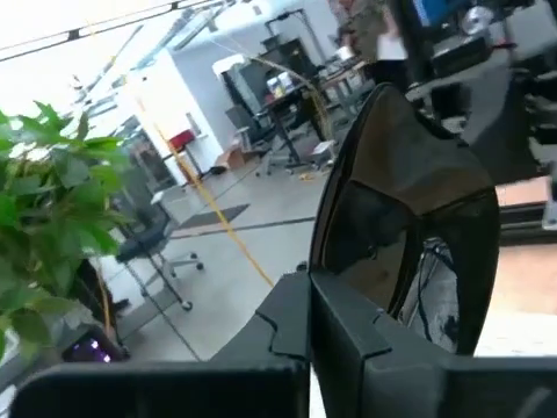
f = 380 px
[INFO] the point at (514, 145)-the black mini plate near (418, 232) closer to camera: The black mini plate near (418, 232).
[INFO] the point at (100, 67)-the point at (276, 79) closer to camera: The point at (100, 67).
[INFO] the point at (411, 148)-the point at (295, 231) closer to camera: The point at (411, 148).
[INFO] the point at (420, 305)-the point at (115, 33) closer to camera: The point at (420, 305).
[INFO] spatial distance the point at (411, 148) to the black mini plate near (418, 232): 3 centimetres.
